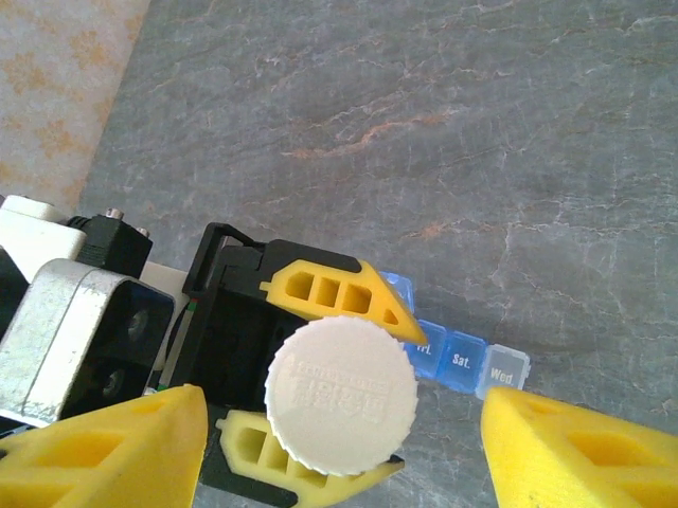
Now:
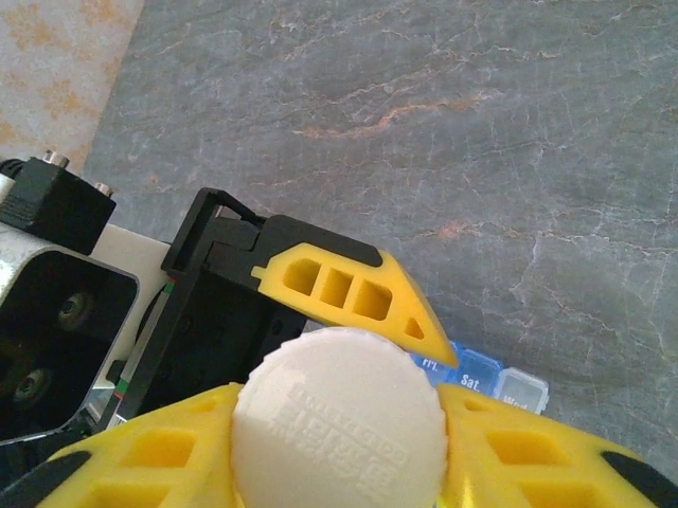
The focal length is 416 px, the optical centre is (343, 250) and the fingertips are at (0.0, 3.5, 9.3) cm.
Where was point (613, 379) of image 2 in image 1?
[584, 345]
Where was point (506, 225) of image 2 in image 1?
[481, 221]
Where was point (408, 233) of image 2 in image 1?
[395, 235]
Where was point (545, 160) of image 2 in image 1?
[508, 162]
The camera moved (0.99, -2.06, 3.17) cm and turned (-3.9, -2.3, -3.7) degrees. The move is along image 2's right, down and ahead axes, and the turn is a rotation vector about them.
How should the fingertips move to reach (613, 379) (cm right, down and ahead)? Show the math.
Match in image 1: (584, 345)
Lens distortion: small
Without the rotation = (584, 345) rotated by (3.9, 2.3, 3.7) degrees = (597, 333)
Parallax in y = 333 - 379 = -46 px
Pixels from centre = 333 - 250 = 83 px
Depth = (focal length * move down - pixels from centre * move ahead) / parallax = (416 * (-2.06) - 83 * 3.17) / (-46) = (-856.96 - 263.11) / (-46) = -1120.07 / (-46) = 24.3 cm
Right of the camera ~ 16.0 cm
Down from the camera ~ 7.6 cm
From the fingertips = (right, down, depth) - fingertips = (16.0, 7.6, 24.3) - (0.0, 3.5, 9.3) = (16.0, 4.1, 15.0) cm
Would closing now pinch that exact spot? no
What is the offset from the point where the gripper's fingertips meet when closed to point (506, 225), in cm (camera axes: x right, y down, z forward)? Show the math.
Match in image 1: (481, 221)
Lens distortion: small
Without the rotation = (481, 221) rotated by (3.9, 2.3, 3.7) degrees = (503, 201)
Parallax in y = 201 - 225 = -24 px
Pixels from centre = 201 - 250 = -49 px
Depth = (focal length * move down - pixels from centre * move ahead) / parallax = (416 * (-2.06) - (-49) * 3.17) / (-24) = (-856.96 - (-155.33)) / (-24) = -701.63 / (-24) = 29.2 cm
Right of the camera ~ 11.6 cm
Down from the camera ~ -1.7 cm
From the fingertips = (right, down, depth) - fingertips = (11.6, -1.7, 29.2) - (0.0, 3.5, 9.3) = (11.6, -5.2, 19.9) cm
Would closing now pinch that exact spot? no
